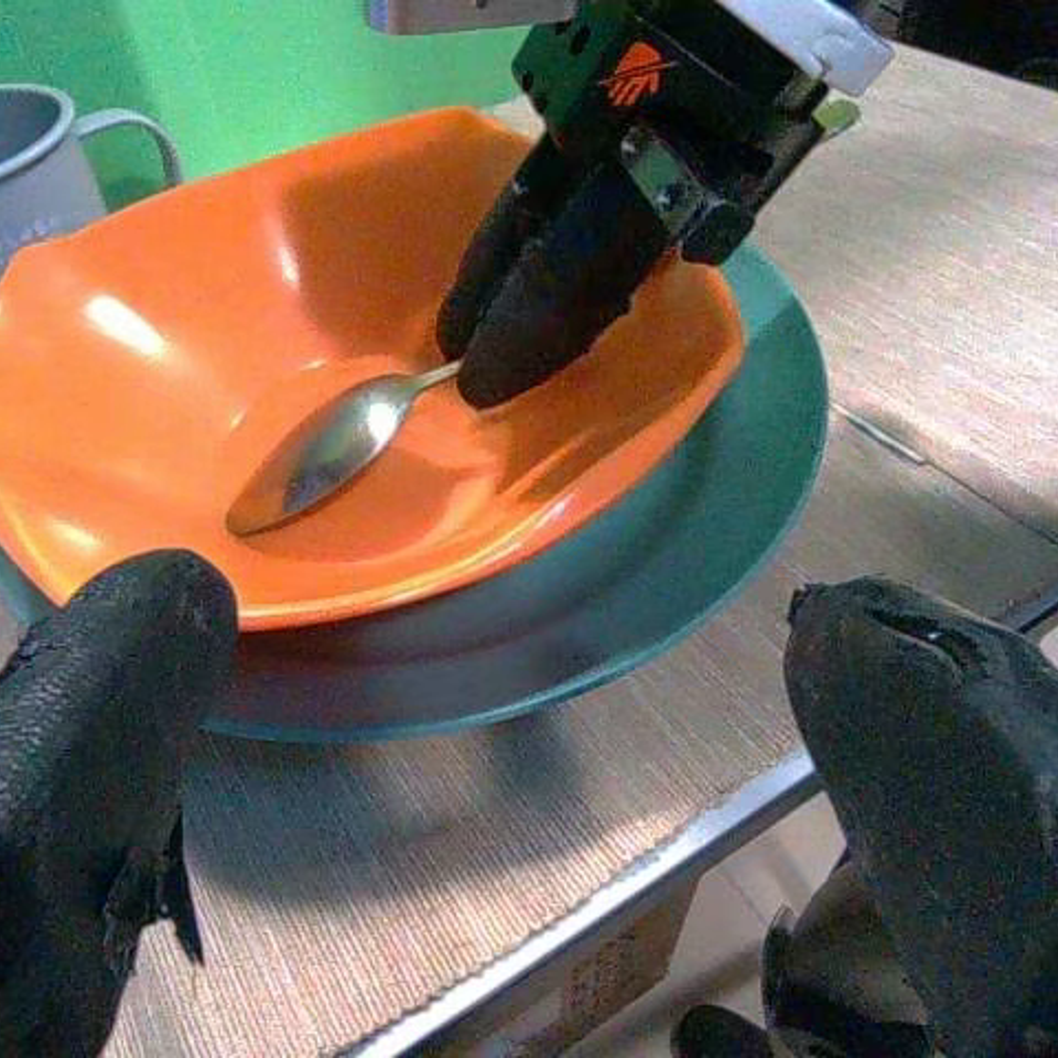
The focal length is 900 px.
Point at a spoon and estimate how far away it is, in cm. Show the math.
Position in the image: (347, 437)
Edges: (234, 533), (418, 372)
Span in the image = sqrt((418 - 234)**2 + (533 - 372)**2) = 244 px
Physical span ~ 6.9 cm
Depth = focal length * physical span / span in the image = 900 * 6.9 / 244 = 25.5 cm
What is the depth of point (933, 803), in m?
0.07
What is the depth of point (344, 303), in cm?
28.9
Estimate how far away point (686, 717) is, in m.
0.21
